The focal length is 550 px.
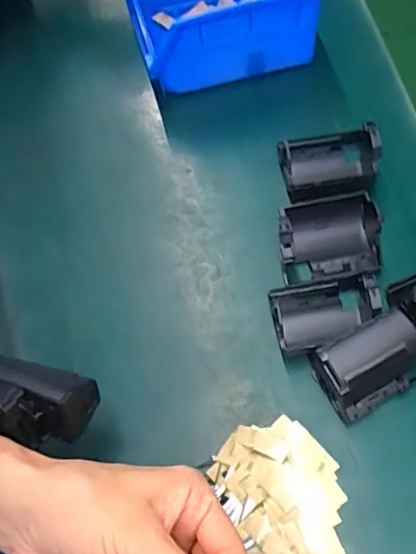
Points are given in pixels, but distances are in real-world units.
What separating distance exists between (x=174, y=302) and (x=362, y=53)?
26.4 cm

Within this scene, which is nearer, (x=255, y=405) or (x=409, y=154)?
(x=255, y=405)

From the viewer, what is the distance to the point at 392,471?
0.329 meters

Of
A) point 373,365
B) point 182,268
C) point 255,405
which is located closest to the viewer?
point 373,365

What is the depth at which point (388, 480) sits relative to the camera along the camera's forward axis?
1.072ft

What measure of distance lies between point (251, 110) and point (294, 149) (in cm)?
6.1

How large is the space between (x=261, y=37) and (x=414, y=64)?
0.154 meters

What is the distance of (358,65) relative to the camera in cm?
47.8

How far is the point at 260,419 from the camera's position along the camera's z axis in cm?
35.4

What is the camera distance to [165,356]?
1.247 feet

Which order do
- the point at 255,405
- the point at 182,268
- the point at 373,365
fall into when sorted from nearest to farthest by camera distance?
the point at 373,365
the point at 255,405
the point at 182,268

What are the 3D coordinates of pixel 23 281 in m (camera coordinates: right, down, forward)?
(-0.129, 0.010, 0.428)

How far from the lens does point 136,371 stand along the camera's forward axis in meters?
0.377

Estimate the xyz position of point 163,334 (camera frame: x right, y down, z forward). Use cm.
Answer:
(-2.8, 4.3, 38.8)

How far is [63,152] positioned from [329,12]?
0.817 feet

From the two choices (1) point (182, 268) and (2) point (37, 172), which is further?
(2) point (37, 172)

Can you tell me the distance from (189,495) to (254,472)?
0.083 m

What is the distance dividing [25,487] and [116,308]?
0.580 ft

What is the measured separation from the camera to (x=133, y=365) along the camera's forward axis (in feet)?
1.246

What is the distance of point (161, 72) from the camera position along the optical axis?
1.506 ft

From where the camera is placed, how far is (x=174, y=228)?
0.429 meters

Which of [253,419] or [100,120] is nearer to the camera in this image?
[253,419]

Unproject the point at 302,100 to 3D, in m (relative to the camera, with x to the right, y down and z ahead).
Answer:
(0.080, -0.134, 0.464)
